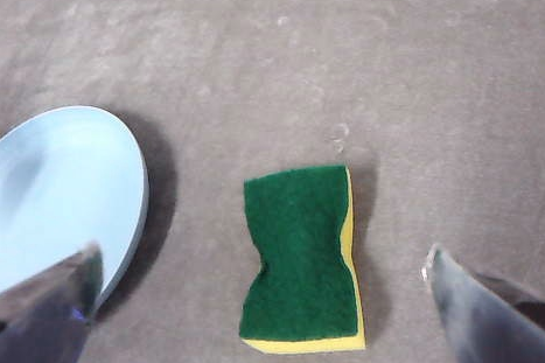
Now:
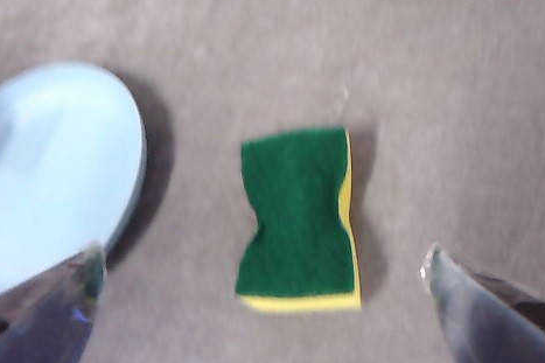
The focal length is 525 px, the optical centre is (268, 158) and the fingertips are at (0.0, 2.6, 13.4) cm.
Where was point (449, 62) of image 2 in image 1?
[447, 98]
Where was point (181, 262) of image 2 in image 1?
[185, 303]
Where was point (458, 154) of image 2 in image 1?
[457, 191]
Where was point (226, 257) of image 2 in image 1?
[231, 298]
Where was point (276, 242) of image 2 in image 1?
[279, 281]
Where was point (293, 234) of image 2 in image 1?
[296, 273]
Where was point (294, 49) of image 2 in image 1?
[295, 87]
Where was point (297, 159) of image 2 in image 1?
[298, 196]
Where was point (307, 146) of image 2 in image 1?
[308, 183]
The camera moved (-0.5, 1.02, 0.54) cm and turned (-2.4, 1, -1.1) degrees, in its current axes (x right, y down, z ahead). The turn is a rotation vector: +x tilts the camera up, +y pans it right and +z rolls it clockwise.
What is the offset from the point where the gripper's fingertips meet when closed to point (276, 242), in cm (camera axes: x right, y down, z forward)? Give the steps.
In image 1: (279, 281)
Lens distortion: small
Without the rotation = (279, 281) rotated by (2.4, -1, 1.1) degrees = (268, 258)
Parallax in y = 258 - 242 = 16 px
Pixels from centre = 258 - 158 = 100 px
Depth = (focal length * move down - pixels from centre * move ahead) / parallax = (525 * 1.02 - 100 * 0.54) / 16 = (535.5 - 54) / 16 = 481.5 / 16 = 30.1 cm
Right of the camera = (x - centre x) * depth / focal length = (276 - 268) * 30.1 / 525 = 0.5 cm
Down from the camera = (y - centre y) * depth / focal length = (242 - 158) * 30.1 / 525 = 4.8 cm
From the fingertips = (right, down, depth) - fingertips = (0.5, 4.8, 30.1) - (0.0, 2.6, 13.4) = (0.5, 2.2, 16.7) cm
Would the fingertips close on that exact spot? no
